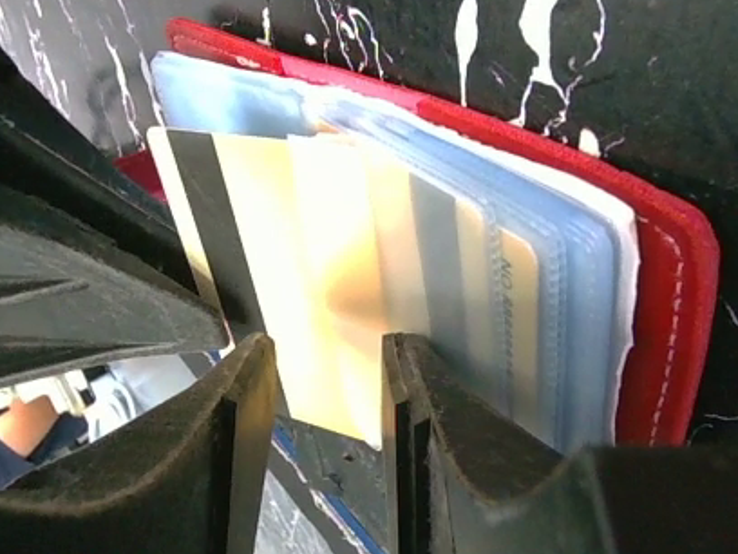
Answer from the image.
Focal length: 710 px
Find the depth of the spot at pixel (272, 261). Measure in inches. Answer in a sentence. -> The distance from the camera to the spot at pixel (272, 261) comes out to 6.3 in.
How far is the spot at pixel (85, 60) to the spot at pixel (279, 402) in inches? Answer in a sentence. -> The Euclidean distance from the spot at pixel (85, 60) to the spot at pixel (279, 402) measures 7.9 in.
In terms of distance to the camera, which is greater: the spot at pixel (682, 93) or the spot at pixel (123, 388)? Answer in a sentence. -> Of the spot at pixel (682, 93) and the spot at pixel (123, 388), the one with the larger depth is the spot at pixel (123, 388).
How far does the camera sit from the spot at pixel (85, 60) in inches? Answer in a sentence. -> The camera is separated from the spot at pixel (85, 60) by 12.2 in.
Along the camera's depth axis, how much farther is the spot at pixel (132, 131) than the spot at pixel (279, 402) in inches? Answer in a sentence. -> The distance from the camera to the spot at pixel (132, 131) exceeds that to the spot at pixel (279, 402) by 4.2 in.
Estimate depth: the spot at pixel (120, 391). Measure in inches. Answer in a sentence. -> The distance from the camera to the spot at pixel (120, 391) is 33.4 in.
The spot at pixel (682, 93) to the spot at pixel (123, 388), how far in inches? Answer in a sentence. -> Taking depth into account, the spot at pixel (682, 93) and the spot at pixel (123, 388) are 33.4 in apart.
